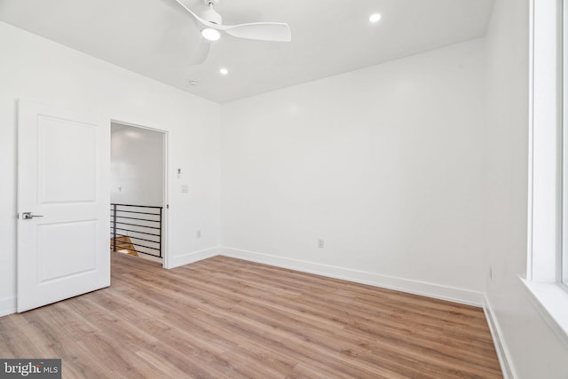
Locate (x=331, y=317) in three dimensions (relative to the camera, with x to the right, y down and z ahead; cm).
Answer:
(44, 119, 237)

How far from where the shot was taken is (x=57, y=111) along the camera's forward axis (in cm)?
269

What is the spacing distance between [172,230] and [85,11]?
2.73m

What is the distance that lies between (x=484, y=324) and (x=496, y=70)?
2.14 meters

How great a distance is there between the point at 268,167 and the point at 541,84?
324 centimetres

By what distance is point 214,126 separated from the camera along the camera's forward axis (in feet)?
15.0

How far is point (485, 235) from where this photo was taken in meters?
2.43

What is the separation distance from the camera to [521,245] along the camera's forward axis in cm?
132

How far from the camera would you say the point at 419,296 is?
111 inches

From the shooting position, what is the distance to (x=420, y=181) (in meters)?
2.88

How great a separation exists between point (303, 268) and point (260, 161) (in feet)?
5.91

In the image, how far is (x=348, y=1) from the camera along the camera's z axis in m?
2.10

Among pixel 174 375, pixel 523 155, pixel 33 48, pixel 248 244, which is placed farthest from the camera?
pixel 248 244

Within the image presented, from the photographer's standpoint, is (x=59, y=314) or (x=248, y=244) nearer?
(x=59, y=314)

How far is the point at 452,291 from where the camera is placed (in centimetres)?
270

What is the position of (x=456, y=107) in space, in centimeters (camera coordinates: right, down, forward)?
(182, -86, 269)

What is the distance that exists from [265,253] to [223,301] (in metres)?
1.42

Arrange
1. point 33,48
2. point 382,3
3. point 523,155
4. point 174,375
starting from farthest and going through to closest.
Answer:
point 33,48 > point 382,3 > point 174,375 > point 523,155

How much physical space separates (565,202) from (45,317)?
3829mm

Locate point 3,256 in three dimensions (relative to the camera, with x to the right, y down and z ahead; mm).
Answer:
(-2641, 626, 2395)

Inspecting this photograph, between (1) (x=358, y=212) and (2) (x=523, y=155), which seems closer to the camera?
(2) (x=523, y=155)

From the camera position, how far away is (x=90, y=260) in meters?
2.97
